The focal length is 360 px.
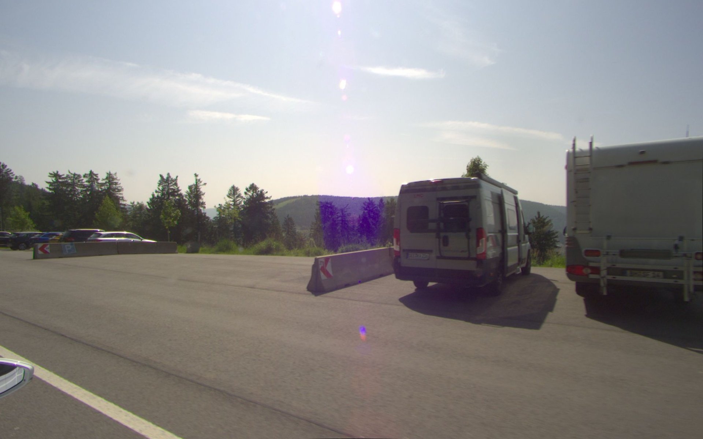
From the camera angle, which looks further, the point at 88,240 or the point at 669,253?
the point at 88,240

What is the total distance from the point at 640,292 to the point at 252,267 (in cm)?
1191

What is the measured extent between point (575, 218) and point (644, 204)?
16.4ft

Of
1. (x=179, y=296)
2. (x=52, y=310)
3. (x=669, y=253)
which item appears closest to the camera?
(x=669, y=253)

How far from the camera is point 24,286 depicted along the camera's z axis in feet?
31.4

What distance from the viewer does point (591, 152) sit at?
6.41 metres

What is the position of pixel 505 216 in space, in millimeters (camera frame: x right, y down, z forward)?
(3450, -220, 8081)

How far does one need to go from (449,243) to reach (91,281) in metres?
10.1

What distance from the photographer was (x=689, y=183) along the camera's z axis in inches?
226

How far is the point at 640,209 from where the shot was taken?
358 inches

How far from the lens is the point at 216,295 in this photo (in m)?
8.26

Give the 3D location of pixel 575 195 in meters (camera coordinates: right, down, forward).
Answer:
(3.95, -0.52, 6.36)

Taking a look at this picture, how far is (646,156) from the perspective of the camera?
236 inches

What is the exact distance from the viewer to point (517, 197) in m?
10.4

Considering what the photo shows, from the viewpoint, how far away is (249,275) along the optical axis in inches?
456

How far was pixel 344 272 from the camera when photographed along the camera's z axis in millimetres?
9629

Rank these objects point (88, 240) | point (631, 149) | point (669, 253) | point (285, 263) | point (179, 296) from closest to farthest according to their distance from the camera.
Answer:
point (669, 253), point (631, 149), point (179, 296), point (285, 263), point (88, 240)

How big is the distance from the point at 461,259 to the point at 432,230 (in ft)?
2.62

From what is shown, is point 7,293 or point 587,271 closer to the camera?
point 587,271

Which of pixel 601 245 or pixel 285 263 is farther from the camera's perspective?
pixel 285 263

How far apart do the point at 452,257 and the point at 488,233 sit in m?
0.85

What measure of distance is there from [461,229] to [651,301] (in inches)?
162

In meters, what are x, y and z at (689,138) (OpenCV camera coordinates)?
(5.44, -1.36, 5.79)
